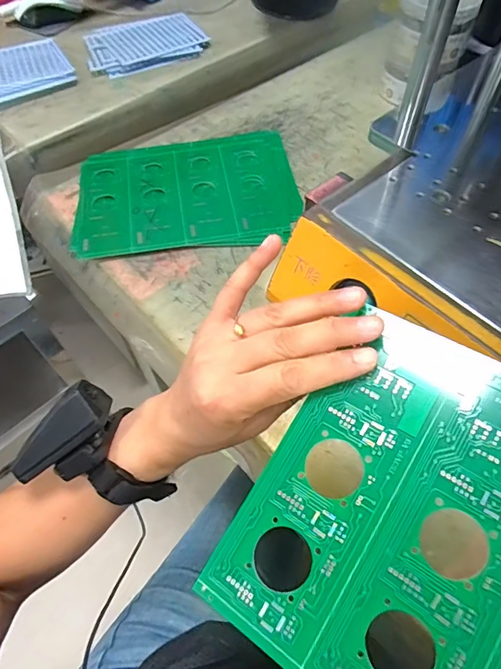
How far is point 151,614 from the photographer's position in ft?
1.646

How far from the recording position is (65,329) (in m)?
1.430

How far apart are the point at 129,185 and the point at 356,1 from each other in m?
0.669

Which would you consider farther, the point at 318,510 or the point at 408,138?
the point at 408,138

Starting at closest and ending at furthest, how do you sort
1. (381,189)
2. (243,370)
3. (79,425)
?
(243,370) → (79,425) → (381,189)

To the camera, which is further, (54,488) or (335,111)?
(335,111)

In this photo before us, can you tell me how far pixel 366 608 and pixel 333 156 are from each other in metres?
0.536

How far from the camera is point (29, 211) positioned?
0.579 meters

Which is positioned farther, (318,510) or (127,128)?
(127,128)

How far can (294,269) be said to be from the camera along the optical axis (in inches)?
16.42

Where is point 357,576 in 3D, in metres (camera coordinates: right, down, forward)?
(0.048, 0.109, 0.200)

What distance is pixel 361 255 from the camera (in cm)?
37.3

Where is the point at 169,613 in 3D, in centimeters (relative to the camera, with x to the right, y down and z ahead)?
(-9.2, 31.5, 50.0)

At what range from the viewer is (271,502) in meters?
0.219

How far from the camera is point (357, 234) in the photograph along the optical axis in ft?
1.265

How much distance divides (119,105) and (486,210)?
1.791 feet

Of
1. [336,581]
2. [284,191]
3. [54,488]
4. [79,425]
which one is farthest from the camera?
[284,191]

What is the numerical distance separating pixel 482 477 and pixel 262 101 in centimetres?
62.7

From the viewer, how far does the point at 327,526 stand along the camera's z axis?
21.1 centimetres

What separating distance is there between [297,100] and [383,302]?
17.48 inches

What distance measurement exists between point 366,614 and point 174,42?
2.812 feet

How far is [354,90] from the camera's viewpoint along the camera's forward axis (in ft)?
2.219

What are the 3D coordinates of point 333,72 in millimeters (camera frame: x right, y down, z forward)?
(132, -416, 704)
